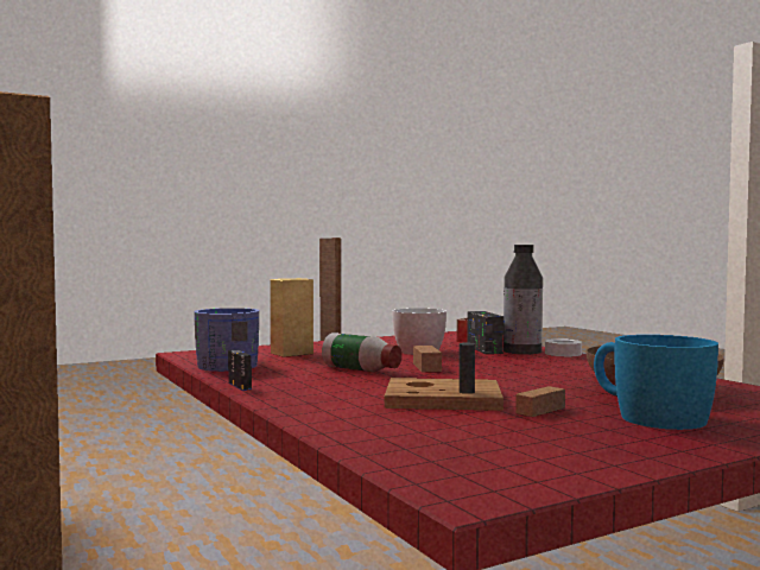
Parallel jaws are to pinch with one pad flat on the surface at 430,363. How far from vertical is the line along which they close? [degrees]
90
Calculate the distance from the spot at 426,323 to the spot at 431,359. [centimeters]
14
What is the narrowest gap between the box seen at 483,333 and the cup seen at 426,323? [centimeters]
5
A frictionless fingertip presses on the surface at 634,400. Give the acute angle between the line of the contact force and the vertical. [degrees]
81
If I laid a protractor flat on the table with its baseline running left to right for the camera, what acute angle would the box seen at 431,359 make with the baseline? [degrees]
83
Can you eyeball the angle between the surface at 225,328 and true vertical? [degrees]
1
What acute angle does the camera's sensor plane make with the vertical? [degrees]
3
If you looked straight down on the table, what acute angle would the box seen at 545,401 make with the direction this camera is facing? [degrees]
48
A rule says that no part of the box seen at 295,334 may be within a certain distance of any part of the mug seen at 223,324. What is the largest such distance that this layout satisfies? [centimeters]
4
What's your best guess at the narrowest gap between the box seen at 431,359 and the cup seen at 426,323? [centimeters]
7
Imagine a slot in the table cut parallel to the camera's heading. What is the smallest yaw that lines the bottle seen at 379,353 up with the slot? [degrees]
55
